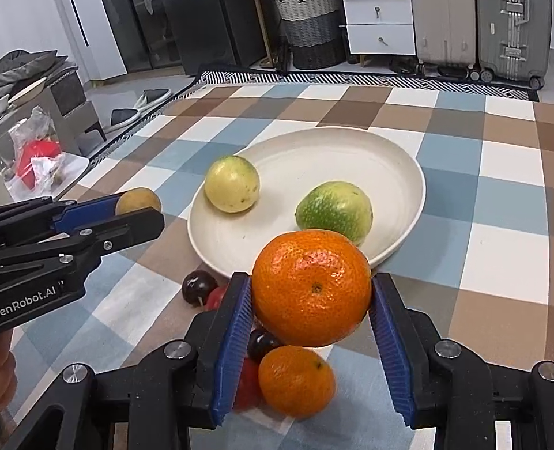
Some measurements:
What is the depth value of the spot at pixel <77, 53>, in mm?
2835
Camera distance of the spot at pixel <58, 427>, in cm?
6
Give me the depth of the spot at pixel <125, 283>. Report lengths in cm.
29
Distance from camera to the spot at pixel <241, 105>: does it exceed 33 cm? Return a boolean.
True
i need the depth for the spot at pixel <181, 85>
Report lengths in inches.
85
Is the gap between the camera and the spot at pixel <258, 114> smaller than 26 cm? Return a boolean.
False
